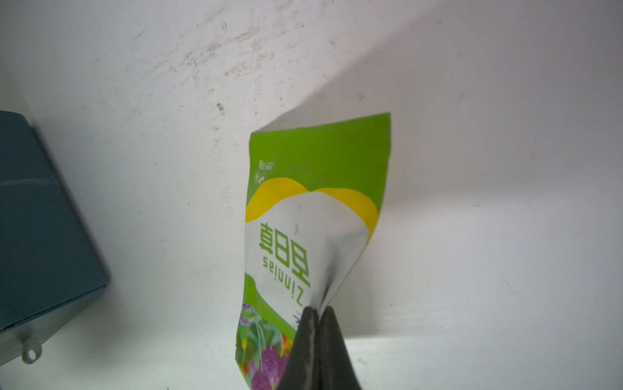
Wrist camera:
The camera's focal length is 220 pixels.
Along the viewing direction, how far away is pixel (206, 24) (cm)?
15.6

closer one? pixel (309, 339) / pixel (278, 257)
pixel (309, 339)

Work out how far pixel (413, 308) is from the camera's viewpoint. Measure in cm.
13.4

